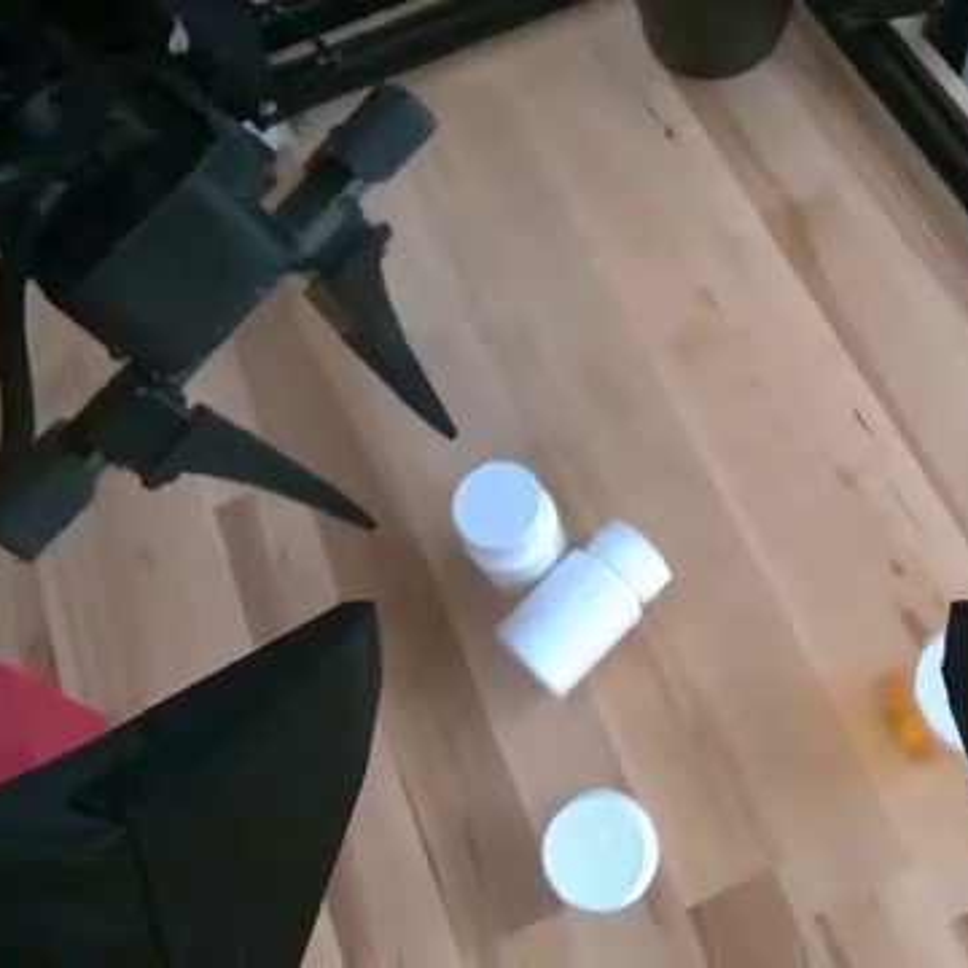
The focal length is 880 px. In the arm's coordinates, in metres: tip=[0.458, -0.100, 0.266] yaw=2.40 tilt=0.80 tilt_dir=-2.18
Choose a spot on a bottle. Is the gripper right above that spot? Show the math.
Bottle: pixel (574, 617)
Where the gripper would land: (709, 805)
Gap right in the image ≈ -0.050 m
Gap up in the image ≈ 0.068 m
Image right, in the arm's axes = (cos(yaw), sin(yaw)) = (cos(2.40), sin(2.40)) = (-0.737, 0.675)
Image up, in the arm's axes = (-sin(yaw), cos(yaw)) = (-0.675, -0.737)
Move = gap right · image right + gap up · image up = -0.050 · (-0.737, 0.675) + 0.068 · (-0.675, -0.737) = (-0.009, -0.084) m
Target = tip + move = (0.458, -0.100) + (-0.009, -0.084) = (0.449, -0.184) m
Distance to move = √((-0.009)² + (-0.084)²) = 0.084 m
Lined up (within 0.02 m)? 0.084 ≥ 0.02, so no
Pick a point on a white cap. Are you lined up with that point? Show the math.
White cap: pixel (598, 842)
Where the gripper would land: (709, 805)
Gap right in the image ≈ -0.036 m
Gap up in the image ≈ -0.017 m
Image right, in the arm's axes = (cos(yaw), sin(yaw)) = (cos(2.40), sin(2.40)) = (-0.737, 0.675)
Image up, in the arm's axes = (-sin(yaw), cos(yaw)) = (-0.675, -0.737)
Move = gap right · image right + gap up · image up = -0.036 · (-0.737, 0.675) + (-0.017) · (-0.675, -0.737) = (0.038, -0.012) m
Target = tip + move = (0.458, -0.100) + (0.038, -0.012) = (0.496, -0.112) m
Distance to move = √(0.038² + (-0.012)²) = 0.040 m
Lined up (within 0.02 m)? 0.040 ≥ 0.02, so no
